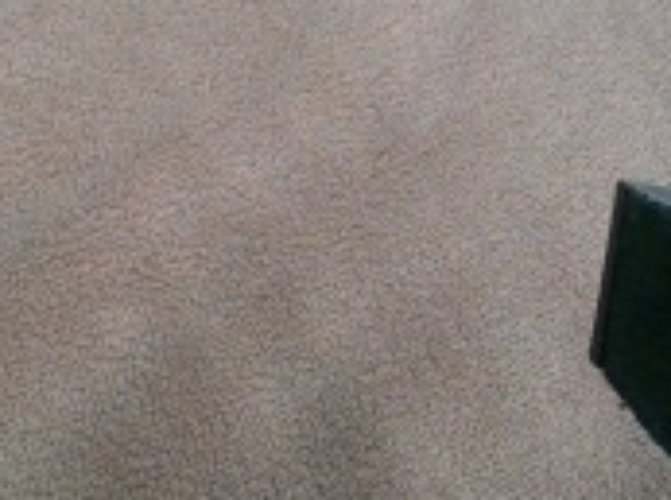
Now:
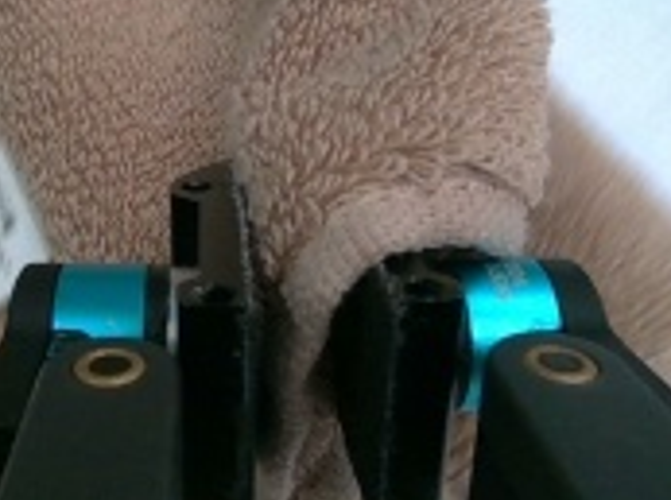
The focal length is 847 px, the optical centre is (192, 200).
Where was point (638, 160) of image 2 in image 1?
out of view
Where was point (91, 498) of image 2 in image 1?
on the gripper
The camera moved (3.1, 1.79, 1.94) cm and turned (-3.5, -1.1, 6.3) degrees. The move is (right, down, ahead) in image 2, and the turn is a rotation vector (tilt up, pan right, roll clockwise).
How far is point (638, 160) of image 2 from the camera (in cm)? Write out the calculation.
Match in image 1: out of view, so can't triangulate
Depth by eye ≈ 15.9 cm
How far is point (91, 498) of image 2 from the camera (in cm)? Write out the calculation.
Match in image 1: it moves with the camera, so can't triangulate
Depth by eye ≈ 5.6 cm
